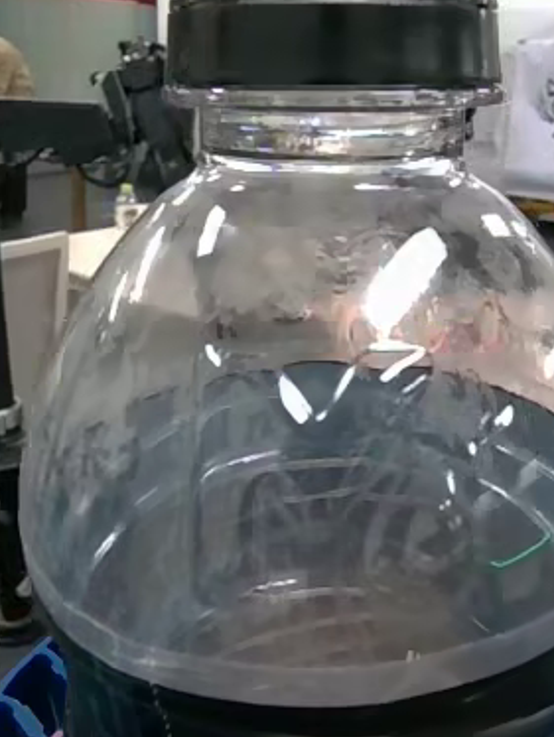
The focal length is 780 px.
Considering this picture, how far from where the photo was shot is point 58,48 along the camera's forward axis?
7.03 meters

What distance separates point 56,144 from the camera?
2.077 feet

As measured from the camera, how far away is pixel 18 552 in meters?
0.76

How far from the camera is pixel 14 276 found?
1.71m

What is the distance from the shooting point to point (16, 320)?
1767mm

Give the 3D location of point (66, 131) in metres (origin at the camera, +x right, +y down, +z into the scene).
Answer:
(-0.168, -0.191, 0.631)

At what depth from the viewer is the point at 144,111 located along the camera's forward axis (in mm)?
667

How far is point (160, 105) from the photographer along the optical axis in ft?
2.19

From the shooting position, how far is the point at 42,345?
6.070ft

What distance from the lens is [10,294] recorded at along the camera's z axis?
172.0 centimetres
